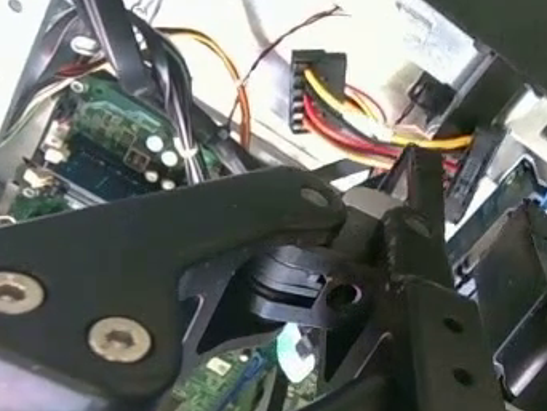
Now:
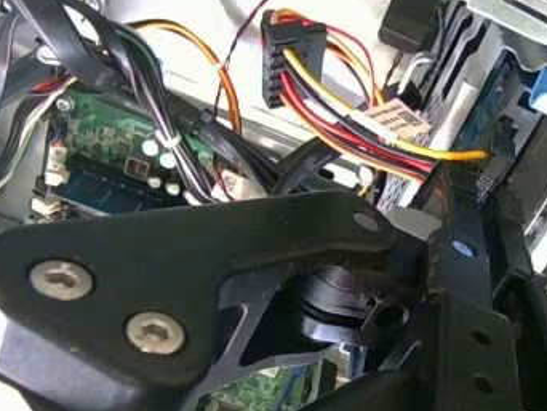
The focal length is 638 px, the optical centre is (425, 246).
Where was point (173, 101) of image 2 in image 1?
[195, 113]
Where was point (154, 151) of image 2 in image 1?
[158, 147]
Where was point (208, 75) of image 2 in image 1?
[228, 90]
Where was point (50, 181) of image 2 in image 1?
[50, 157]
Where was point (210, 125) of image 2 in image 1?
[226, 142]
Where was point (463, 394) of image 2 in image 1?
on the gripper
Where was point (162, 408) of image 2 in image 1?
on the gripper
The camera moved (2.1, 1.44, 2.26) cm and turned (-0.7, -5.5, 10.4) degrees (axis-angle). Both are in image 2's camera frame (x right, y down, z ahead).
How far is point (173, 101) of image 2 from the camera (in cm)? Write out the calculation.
Match in image 1: (195, 113)
Lens distortion: small
Corrected for the turn = (195, 113) rotated by (0.7, 5.5, -10.4) degrees = (241, 146)
Disparity in x = 241 - 173 = 68 px
Pixels from centre = 241 - 425 = -184 px
Depth = (focal length · move right - pixels from centre · move ahead) / disparity = (638 · 2.1 - (-184) · 2.26) / 68 = (1339.8 - (-415.84)) / 68 = 1755.64 / 68 = 25.8 cm
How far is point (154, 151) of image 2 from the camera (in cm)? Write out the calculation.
Match in image 1: (158, 147)
Lens distortion: small
Corrected for the turn = (158, 147) rotated by (0.7, 5.5, -10.4) degrees = (213, 185)
Disparity in x = 213 - 154 = 59 px
Pixels from centre = 213 - 425 = -212 px
Depth = (focal length · move right - pixels from centre · move ahead) / disparity = (638 · 2.1 - (-212) · 2.26) / 59 = (1339.8 - (-479.12)) / 59 = 1818.92 / 59 = 30.8 cm
